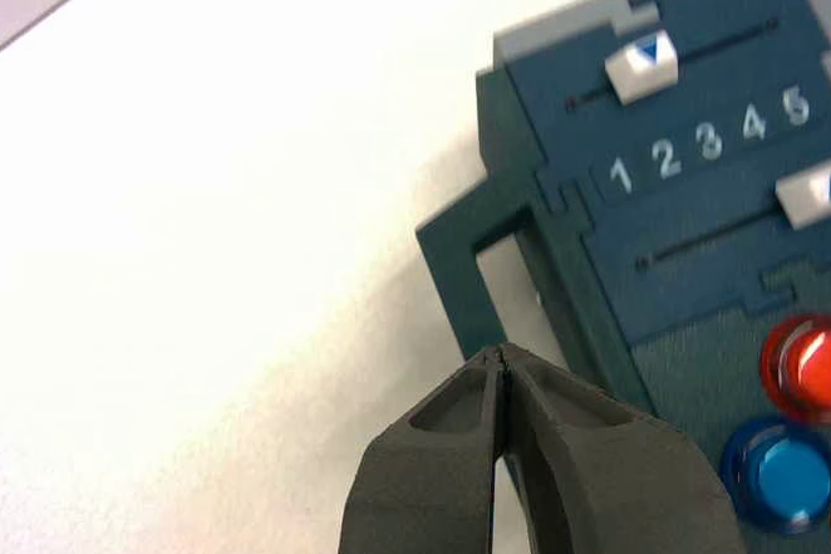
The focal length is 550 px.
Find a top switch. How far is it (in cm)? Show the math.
Position in the image: (640, 67)
Opposite edges: (632, 41), (653, 91)
Span in the image = sqrt((653 - 632)**2 + (91 - 41)**2) = 54 px
Real span ~ 1.6 cm
Distance from the camera = focal length * real span / span in the image = 550 * 1.6 / 54 = 16.3 cm
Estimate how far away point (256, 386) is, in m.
0.252
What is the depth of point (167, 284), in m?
0.259
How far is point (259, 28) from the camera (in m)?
0.272
